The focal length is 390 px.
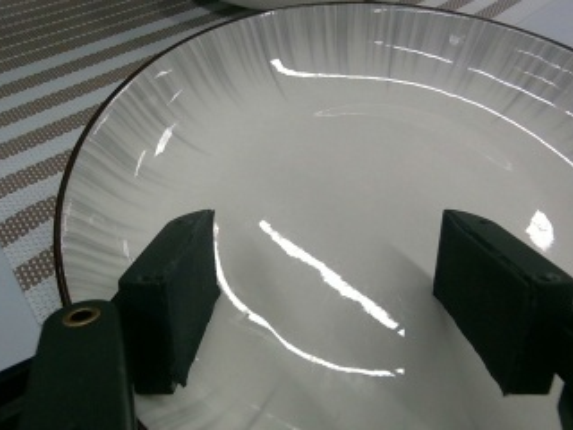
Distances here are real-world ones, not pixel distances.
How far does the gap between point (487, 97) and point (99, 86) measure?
7.08 inches

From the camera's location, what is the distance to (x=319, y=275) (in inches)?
4.57

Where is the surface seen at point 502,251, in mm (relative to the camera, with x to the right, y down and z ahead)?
(40, 7, 71)

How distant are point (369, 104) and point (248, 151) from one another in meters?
0.06

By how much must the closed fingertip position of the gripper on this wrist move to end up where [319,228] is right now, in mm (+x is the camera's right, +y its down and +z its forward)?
(0, -2, 14)

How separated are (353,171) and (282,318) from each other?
0.06m

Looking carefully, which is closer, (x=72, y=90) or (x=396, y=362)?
(x=396, y=362)

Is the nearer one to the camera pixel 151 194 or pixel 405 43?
pixel 151 194

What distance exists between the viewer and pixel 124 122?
4.81 inches

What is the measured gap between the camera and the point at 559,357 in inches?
2.44

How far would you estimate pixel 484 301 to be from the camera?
0.07m

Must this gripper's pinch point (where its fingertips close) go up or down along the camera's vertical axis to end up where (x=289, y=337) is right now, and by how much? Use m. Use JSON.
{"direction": "down", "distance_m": 0.026}

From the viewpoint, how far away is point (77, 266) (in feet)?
0.29

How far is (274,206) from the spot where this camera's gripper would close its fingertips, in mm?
26

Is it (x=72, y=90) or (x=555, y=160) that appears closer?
(x=555, y=160)

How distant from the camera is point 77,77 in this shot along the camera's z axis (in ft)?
0.66

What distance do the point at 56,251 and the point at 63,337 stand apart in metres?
0.04

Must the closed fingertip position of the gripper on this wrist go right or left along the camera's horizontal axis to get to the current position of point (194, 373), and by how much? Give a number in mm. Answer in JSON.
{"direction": "left", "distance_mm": 30}

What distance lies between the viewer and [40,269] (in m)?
0.13

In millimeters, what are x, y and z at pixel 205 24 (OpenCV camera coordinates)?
(-50, -117, 238)

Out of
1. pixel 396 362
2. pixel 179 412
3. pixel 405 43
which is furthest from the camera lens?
pixel 405 43

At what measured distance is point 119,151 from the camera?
0.12 metres

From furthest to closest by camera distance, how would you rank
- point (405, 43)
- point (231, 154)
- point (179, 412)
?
point (405, 43) → point (231, 154) → point (179, 412)

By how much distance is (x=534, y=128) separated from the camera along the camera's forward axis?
5.60 inches

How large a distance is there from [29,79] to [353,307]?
199mm

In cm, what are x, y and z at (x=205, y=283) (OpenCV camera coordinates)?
(-1.8, 1.5, 8.6)

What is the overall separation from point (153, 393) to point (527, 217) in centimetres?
11.9
